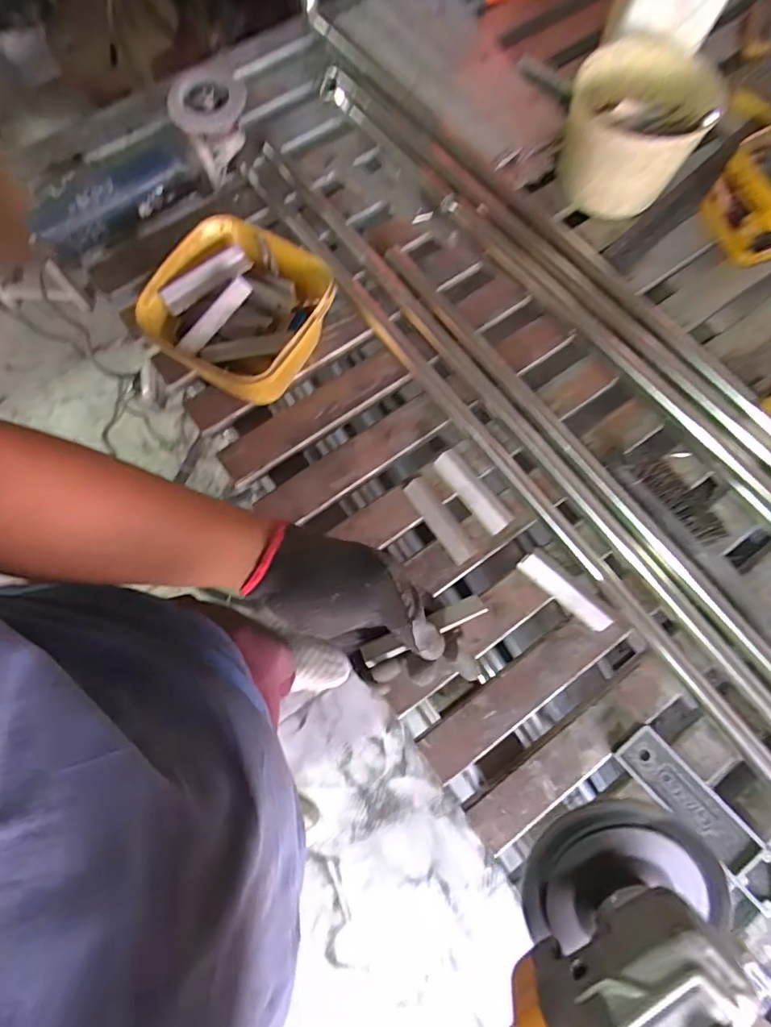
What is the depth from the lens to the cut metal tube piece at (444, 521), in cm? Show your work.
Edges: (410, 481), (469, 559)
Actual size across the view ≈ 10.8 cm
Apparent size = √((469 - 410)² + (559 - 481)²) = 98 px
Focal length ≈ 530 px
Distance from the camera = focal length × actual size / apparent size = 530 × 10.8 / 98 = 58.4 cm
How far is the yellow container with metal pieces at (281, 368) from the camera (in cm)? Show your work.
Edges: (162, 262), (314, 351)
Actual size across the view ≈ 20.0 cm
Apparent size = √((314 - 162)² + (351 - 262)²) = 176 px
Distance from the camera = focal length × actual size / apparent size = 530 × 20.0 / 176 = 60.2 cm
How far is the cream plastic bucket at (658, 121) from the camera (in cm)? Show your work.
Edges: (634, 35), (634, 217)
Actual size across the view ≈ 22.0 cm
Apparent size = 217 - 35 = 182 px
Distance from the camera = focal length × actual size / apparent size = 530 × 22.0 / 182 = 64.1 cm
